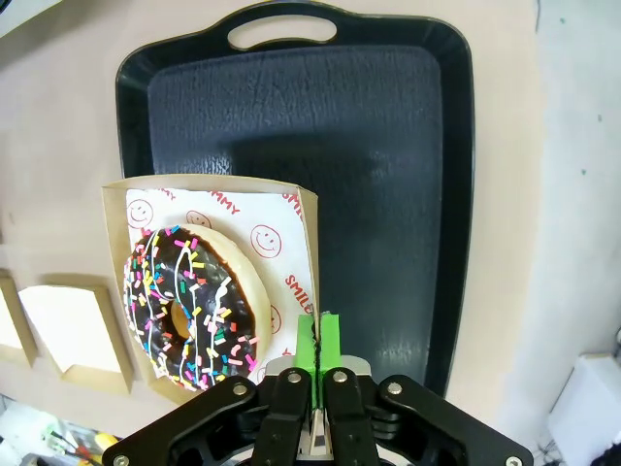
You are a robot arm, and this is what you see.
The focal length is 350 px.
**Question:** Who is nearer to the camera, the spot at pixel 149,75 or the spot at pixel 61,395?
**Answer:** spot at pixel 149,75

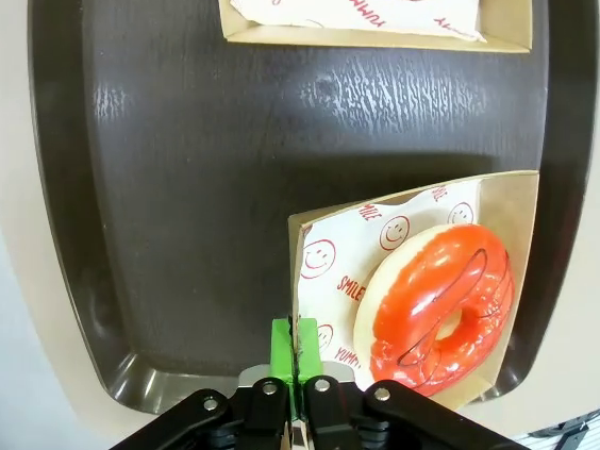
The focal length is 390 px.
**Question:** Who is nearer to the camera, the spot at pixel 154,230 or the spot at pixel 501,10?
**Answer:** spot at pixel 501,10

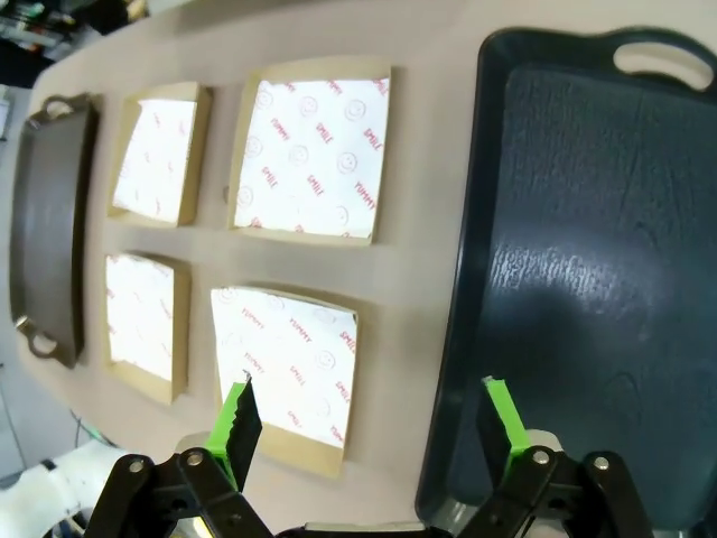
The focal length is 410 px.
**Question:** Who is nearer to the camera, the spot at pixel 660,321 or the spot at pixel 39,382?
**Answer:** spot at pixel 660,321

